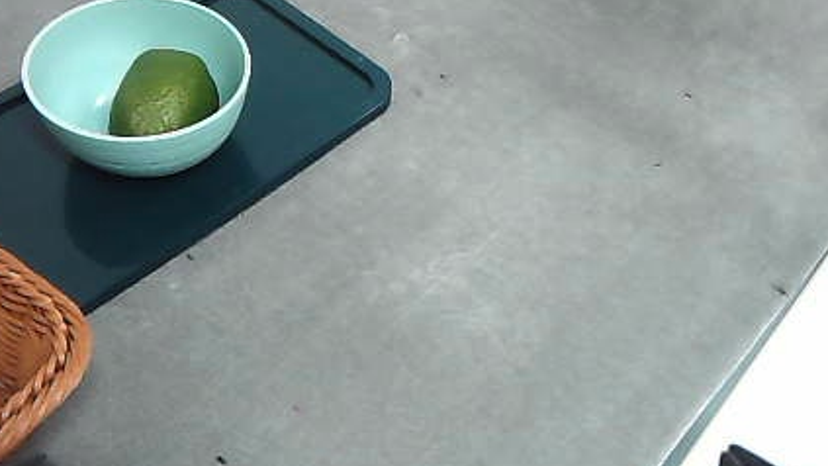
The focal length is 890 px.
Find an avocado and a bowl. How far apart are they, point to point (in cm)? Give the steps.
Avocado: pixel (165, 89), depth ≈ 50.8 cm
Bowl: pixel (75, 53), depth ≈ 51.7 cm
Gap in the image plane ≈ 5.8 cm
Depth gap = 51.7 - 50.8 = 0.9 cm
Total distance = √(gap in the image plane² + depth gap²) = √(5.8² + 0.9²) = 5.9 cm
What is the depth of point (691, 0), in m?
0.664
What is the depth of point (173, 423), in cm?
42.5
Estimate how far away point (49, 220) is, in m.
0.491
